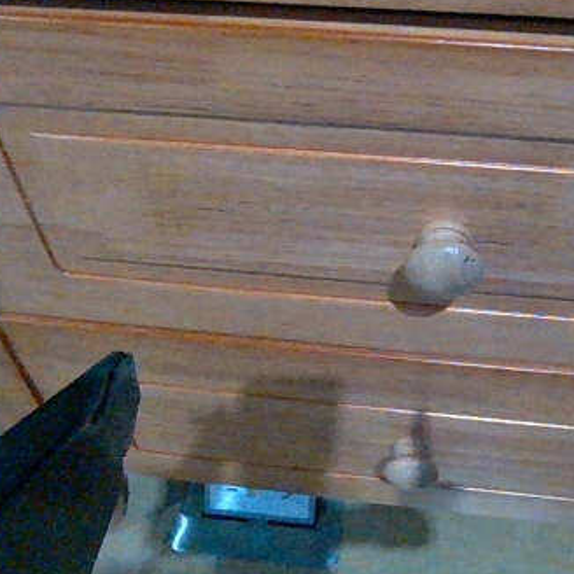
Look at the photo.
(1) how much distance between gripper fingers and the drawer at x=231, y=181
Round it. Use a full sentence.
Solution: From the fingertips, the distance to the drawer at x=231, y=181 comes to 13 cm.
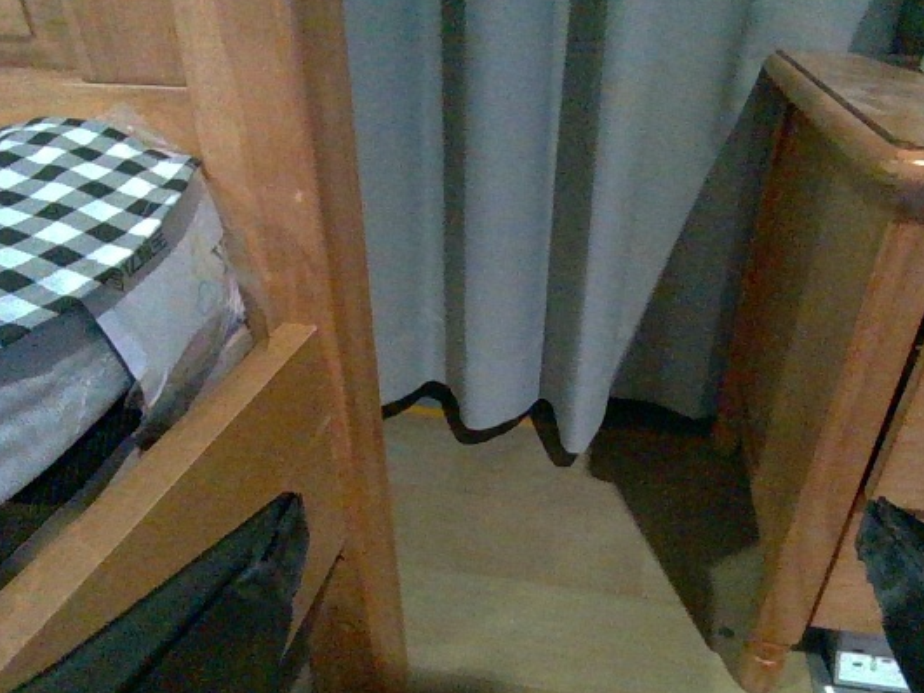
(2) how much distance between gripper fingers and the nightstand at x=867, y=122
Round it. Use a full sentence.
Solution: From the fingertips, the distance to the nightstand at x=867, y=122 comes to 39 cm.
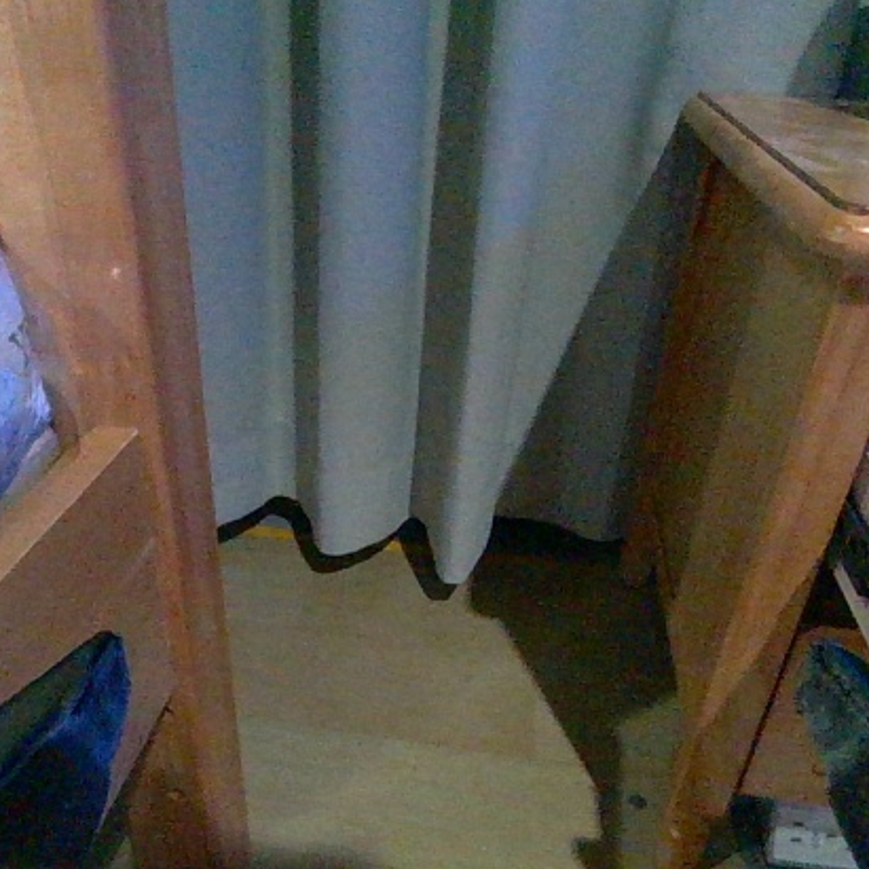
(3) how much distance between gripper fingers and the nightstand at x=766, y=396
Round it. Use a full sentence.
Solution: From the fingertips, the distance to the nightstand at x=766, y=396 comes to 42 cm.
